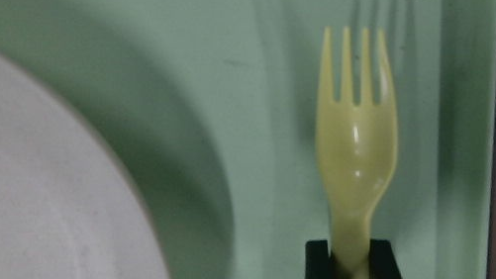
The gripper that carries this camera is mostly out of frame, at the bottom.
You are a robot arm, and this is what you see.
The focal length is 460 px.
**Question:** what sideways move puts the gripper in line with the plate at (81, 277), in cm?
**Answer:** For the plate at (81, 277): 10 centimetres to the left.

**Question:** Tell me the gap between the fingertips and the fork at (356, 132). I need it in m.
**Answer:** Roughly 0.05 metres.

